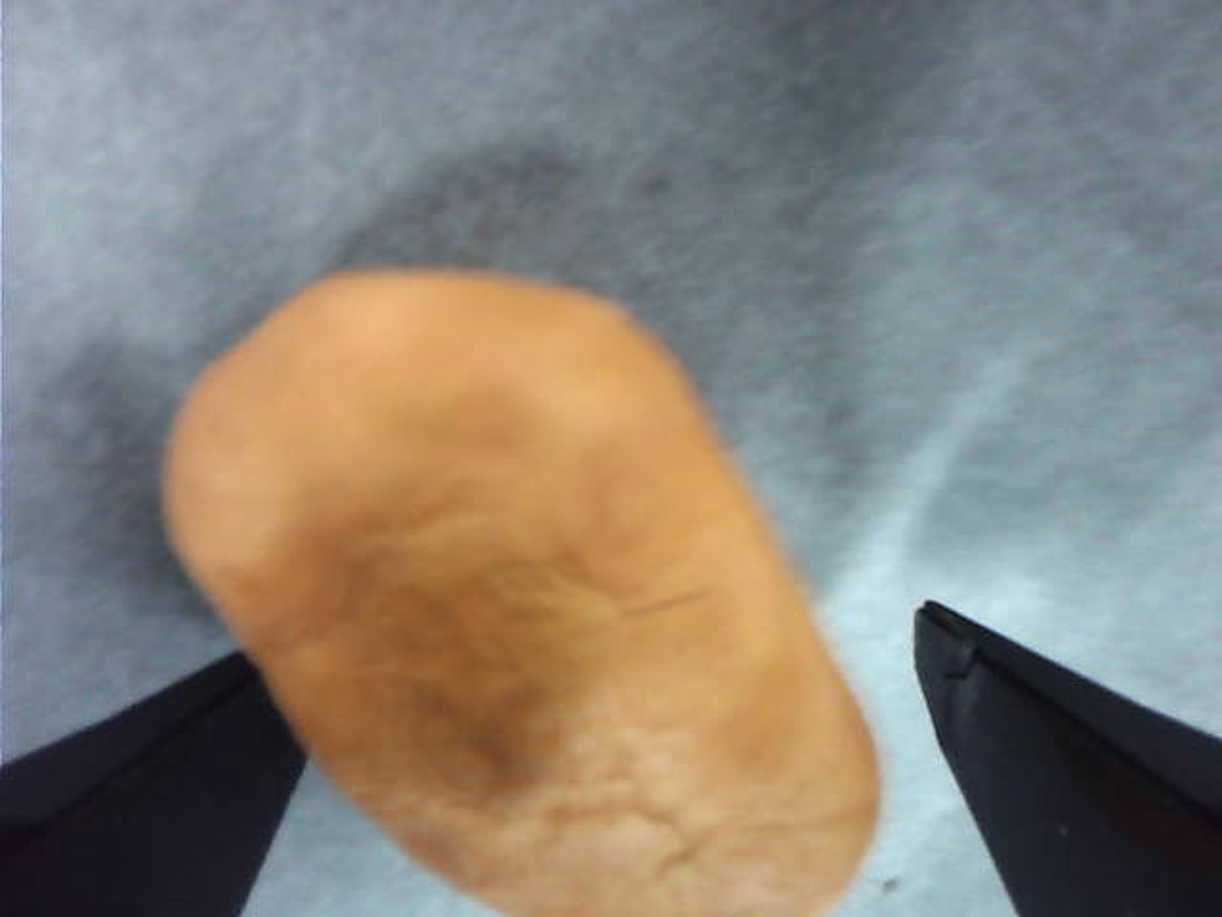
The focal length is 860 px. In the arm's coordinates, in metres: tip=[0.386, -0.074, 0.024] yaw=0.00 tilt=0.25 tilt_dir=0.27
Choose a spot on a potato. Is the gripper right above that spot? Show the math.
Potato: pixel (514, 595)
Going straight down, the gripper lands at: (624, 635)
Gap right in the picture ≈ -0.019 m
Gap up in the picture ≈ 0.021 m
Picture right, in the arm's axes = (cos(yaw), sin(yaw)) = (cos(0.00), sin(0.00)) = (1.000, 0.000)
Picture up, in the arm's axes = (-sin(yaw), cos(yaw)) = (0.000, 1.000)
Move = gap right · picture right + gap up · picture up = -0.019 · (1.000, 0.000) + 0.021 · (0.000, 1.000) = (-0.019, 0.021) m
New position = tip + move = (0.386, -0.074) + (-0.019, 0.021) = (0.367, -0.053) m
Length of the move = √((-0.019)² + 0.021²) = 0.028 m
Lined up (within 0.02 m)? 0.028 ≥ 0.02, so no
